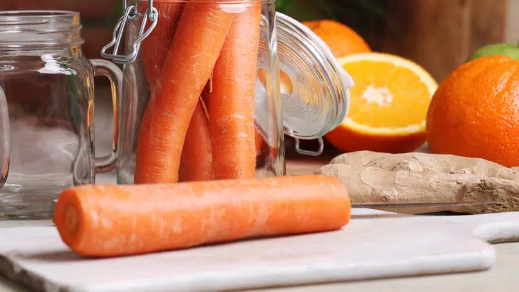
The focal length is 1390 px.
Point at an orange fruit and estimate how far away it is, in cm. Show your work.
Location: (384, 104)
Edge pixels: (367, 149), (402, 58)
Size in pixels = √((402 − 367)² + (149 − 58)²) = 97 px
True size ≈ 7.5 cm
Distance from the camera = focal length × true size / size in pixels = 1390 × 7.5 / 97 = 107.5 cm
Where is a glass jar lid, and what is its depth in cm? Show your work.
Location: (309, 82)
Edge pixels: (293, 18), (322, 136)
Size in pixels = √((322 − 293)² + (136 − 18)²) = 122 px
True size ≈ 8.3 cm
Distance from the camera = focal length × true size / size in pixels = 1390 × 8.3 / 122 = 94.6 cm
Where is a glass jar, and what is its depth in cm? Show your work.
Location: (218, 78)
Edge pixels: (102, 53), (349, 101)
Size in pixels = √((349 − 102)² + (101 − 53)²) = 252 px
True size ≈ 15.1 cm
Distance from the camera = focal length × true size / size in pixels = 1390 × 15.1 / 252 = 83.3 cm
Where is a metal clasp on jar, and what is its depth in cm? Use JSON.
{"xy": [132, 15], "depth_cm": 85.5}
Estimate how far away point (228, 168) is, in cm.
82.6
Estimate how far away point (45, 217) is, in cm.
85.9
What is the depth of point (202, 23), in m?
0.82
